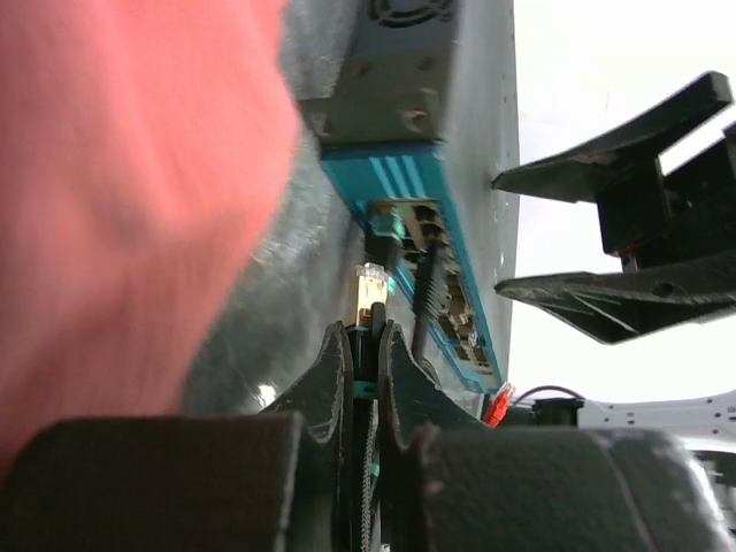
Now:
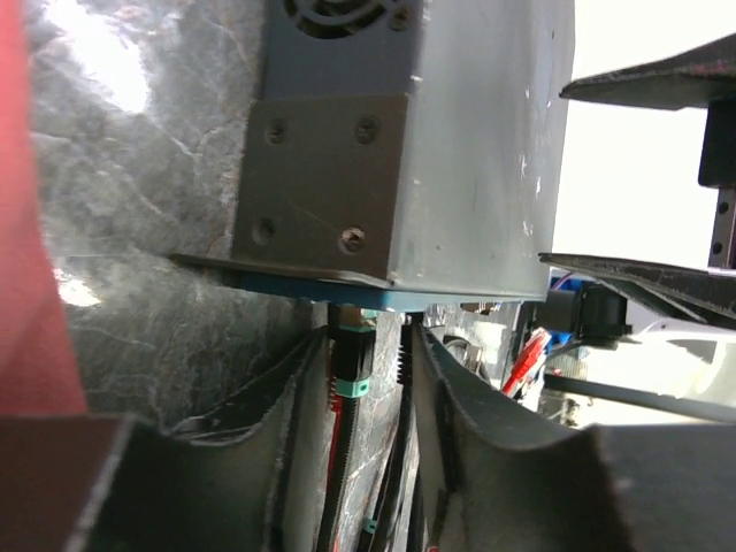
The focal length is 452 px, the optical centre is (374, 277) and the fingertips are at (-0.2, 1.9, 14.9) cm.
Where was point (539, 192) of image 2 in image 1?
[503, 263]
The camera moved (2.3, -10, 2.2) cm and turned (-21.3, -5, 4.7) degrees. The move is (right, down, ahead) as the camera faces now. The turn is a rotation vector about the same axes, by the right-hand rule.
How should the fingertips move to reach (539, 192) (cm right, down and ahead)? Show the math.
In image 1: (503, 263)
Lens distortion: small
With the camera's turn undone = (503, 263) rotated by (21.3, 5, -4.7) degrees = (552, 67)
Disparity in y = 67 - 192 = -125 px
Pixels from centre = 67 - 277 = -210 px
Depth = (focal length * move down - pixels from centre * move ahead) / disparity = (452 * (-10) - (-210) * 2.2) / (-125) = (-4520 - (-462)) / (-125) = -4058 / (-125) = 32.5 cm
Right of the camera: about 12.0 cm
Down from the camera: about -6.2 cm
Offset = (right, down, depth) - fingertips = (12.0, -6.2, 32.5) - (-0.2, 1.9, 14.9) = (12.2, -8.1, 17.6) cm
If I closed now, would that point be between the fingertips? no
